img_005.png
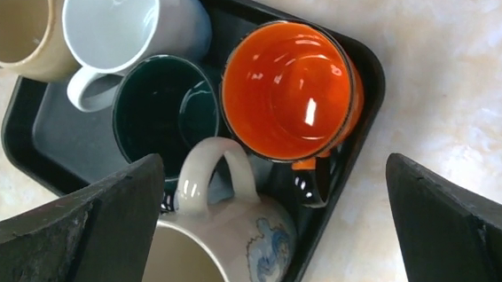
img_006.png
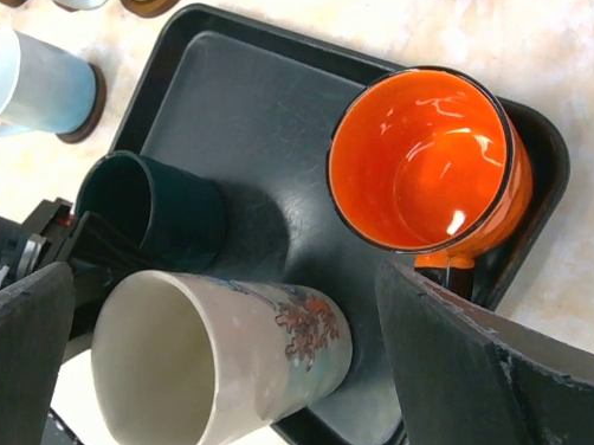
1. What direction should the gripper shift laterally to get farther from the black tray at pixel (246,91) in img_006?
left
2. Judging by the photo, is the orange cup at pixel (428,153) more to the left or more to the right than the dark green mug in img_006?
right
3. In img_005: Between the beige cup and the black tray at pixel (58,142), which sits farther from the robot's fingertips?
black tray
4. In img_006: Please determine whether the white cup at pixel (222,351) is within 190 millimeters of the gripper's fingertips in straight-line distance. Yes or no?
yes
